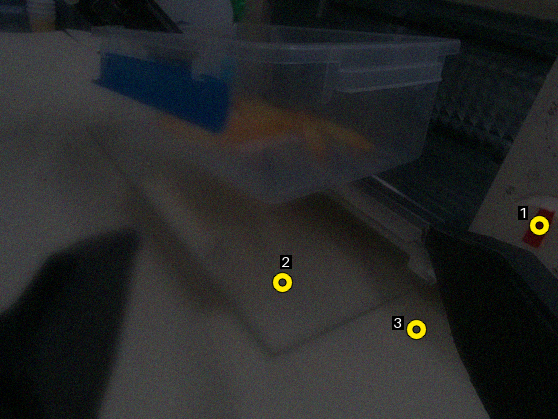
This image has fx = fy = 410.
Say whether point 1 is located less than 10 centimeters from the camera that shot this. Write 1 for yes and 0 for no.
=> 0
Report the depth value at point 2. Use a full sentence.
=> From the viewpoint of this photo, point 2 is 25.8 centimeters away.
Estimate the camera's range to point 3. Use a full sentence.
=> The distance from the camera to point 3 is 23.7 centimeters.
